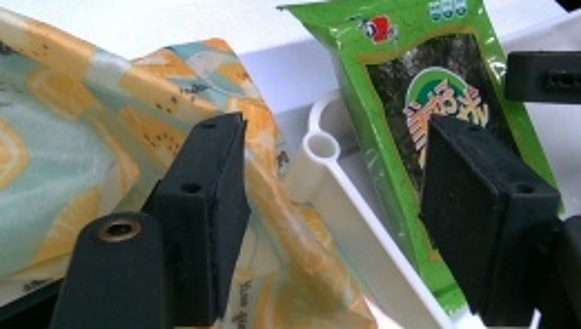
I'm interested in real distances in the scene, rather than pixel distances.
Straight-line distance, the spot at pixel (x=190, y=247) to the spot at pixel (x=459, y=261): 50 millimeters.
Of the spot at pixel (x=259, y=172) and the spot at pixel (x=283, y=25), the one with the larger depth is the spot at pixel (x=283, y=25).
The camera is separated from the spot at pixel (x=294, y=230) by 121 millimeters.
